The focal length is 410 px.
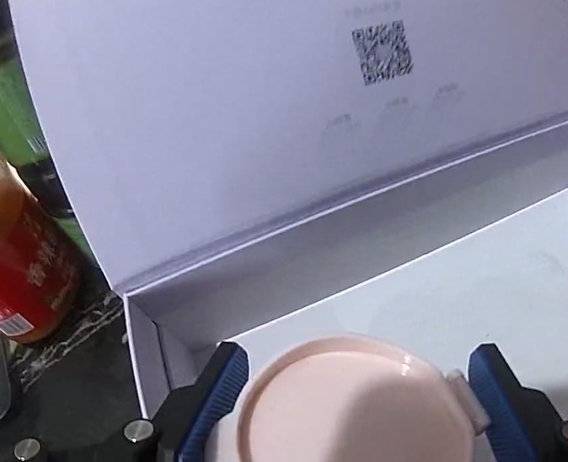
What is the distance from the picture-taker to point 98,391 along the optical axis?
0.177 metres

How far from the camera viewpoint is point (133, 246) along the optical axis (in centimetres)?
12.8

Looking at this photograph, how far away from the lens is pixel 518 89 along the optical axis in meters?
0.136

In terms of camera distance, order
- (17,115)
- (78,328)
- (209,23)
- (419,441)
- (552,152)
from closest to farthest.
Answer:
(419,441)
(209,23)
(17,115)
(552,152)
(78,328)

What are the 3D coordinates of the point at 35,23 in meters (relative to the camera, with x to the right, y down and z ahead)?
(-0.080, -0.063, 0.099)

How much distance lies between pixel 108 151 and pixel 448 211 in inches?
5.21

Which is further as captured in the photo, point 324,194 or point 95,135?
point 324,194

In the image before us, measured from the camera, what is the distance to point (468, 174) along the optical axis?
149 mm

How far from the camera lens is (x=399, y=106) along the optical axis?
0.130 meters

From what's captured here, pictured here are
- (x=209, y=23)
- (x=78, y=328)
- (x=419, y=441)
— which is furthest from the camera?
(x=78, y=328)

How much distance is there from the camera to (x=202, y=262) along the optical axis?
134 mm

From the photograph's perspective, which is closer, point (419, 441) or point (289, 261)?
point (419, 441)

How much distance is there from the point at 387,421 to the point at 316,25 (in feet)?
0.373

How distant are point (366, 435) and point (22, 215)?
17.4 cm

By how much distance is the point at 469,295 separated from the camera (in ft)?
0.545

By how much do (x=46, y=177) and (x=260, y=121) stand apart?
104 millimetres

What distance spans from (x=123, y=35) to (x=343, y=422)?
0.122m

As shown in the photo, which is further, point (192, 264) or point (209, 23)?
point (192, 264)

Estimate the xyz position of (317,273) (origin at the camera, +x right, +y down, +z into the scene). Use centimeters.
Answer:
(1.3, 1.7, 16.2)

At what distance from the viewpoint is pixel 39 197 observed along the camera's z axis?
0.565 ft

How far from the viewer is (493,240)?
0.180 meters

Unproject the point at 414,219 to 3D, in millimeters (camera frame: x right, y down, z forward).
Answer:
(52, -5, 158)

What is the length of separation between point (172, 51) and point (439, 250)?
142 millimetres
